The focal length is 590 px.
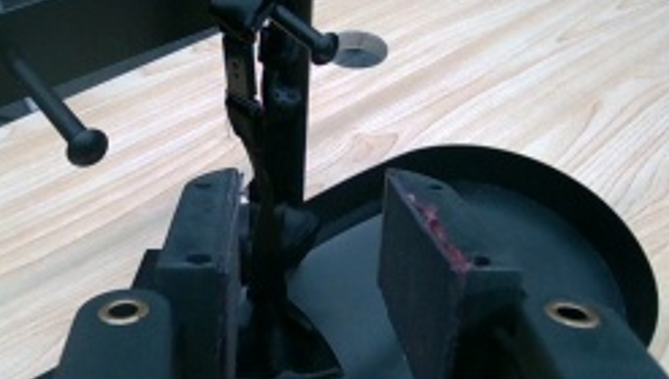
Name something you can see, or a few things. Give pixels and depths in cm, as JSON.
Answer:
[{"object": "black strap", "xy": [247, 87], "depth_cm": 16.4}]

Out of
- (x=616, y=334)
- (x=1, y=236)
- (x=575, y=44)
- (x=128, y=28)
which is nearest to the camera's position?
(x=616, y=334)

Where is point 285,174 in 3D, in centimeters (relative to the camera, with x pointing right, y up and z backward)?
(-2.0, 0.6, -23.6)

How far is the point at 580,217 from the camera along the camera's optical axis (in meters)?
0.344

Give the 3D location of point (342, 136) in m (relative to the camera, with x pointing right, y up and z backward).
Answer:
(0.004, 0.035, -0.396)

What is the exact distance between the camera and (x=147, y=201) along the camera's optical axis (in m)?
0.349

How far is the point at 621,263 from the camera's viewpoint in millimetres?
327

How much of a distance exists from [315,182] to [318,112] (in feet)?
0.217

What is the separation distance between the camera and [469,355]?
0.077 meters

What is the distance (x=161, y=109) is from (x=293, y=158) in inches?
8.09

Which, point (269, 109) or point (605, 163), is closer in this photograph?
point (269, 109)

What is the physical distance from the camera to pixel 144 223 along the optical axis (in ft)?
1.108

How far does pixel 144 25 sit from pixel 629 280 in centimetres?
27.4

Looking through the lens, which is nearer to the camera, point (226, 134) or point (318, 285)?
point (318, 285)

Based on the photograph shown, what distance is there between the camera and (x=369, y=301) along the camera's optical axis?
0.310 m

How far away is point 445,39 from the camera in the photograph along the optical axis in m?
0.477

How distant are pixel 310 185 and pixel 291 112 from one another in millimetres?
161

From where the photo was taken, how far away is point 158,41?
160mm
